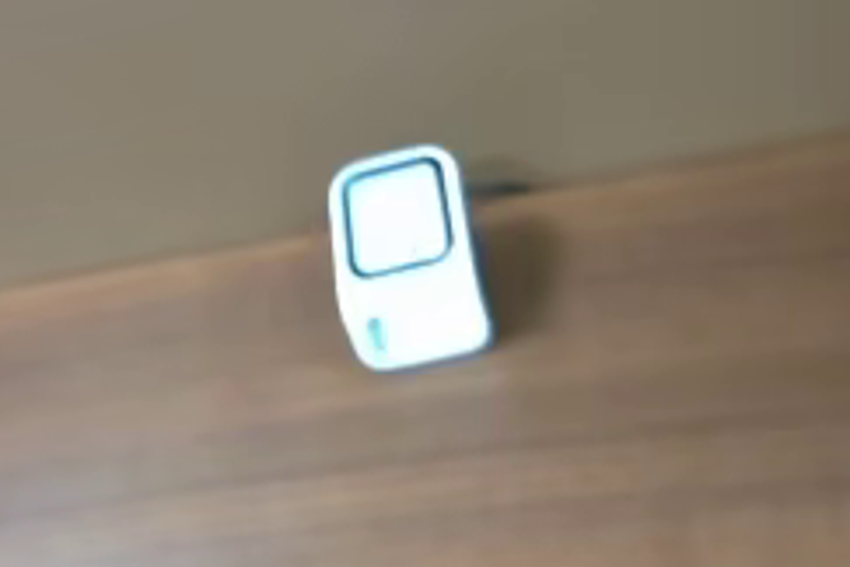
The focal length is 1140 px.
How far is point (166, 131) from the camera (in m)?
0.828
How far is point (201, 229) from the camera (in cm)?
88.9
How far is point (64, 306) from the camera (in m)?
0.909
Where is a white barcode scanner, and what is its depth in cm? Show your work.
Pixel: (411, 302)
Endpoints: (383, 157), (424, 363)
Span in the image = sqrt((424 - 383)^2 + (363 - 157)^2) = 210 px
True span ≈ 13.9 cm
Depth = focal length * true span / span in the image = 1140 * 13.9 / 210 = 75.5 cm
